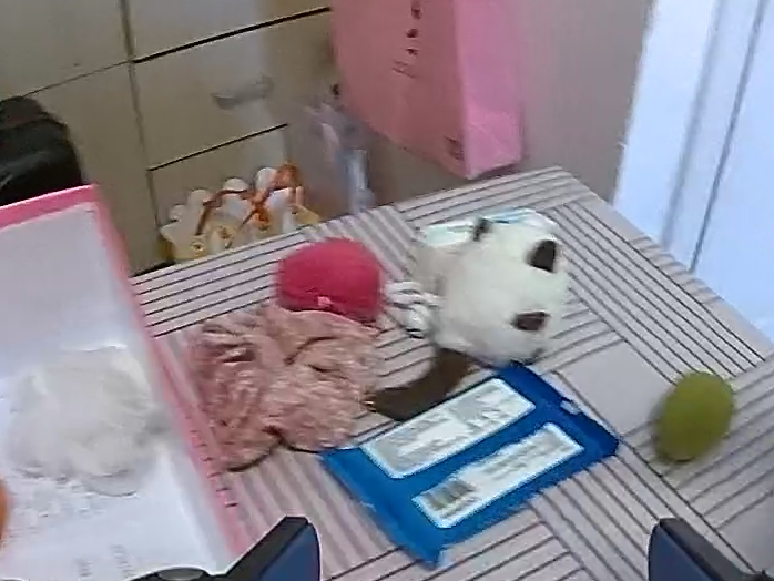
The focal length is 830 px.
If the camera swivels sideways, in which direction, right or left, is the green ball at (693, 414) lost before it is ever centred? Left.
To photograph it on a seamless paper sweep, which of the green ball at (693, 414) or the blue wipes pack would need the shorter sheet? The green ball.
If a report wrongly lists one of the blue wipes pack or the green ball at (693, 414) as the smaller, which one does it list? The blue wipes pack.
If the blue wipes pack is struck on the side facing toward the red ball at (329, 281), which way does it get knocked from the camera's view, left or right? Right.
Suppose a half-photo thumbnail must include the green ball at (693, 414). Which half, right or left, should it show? Right.
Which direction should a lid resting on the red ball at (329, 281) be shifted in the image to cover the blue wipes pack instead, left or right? Right.
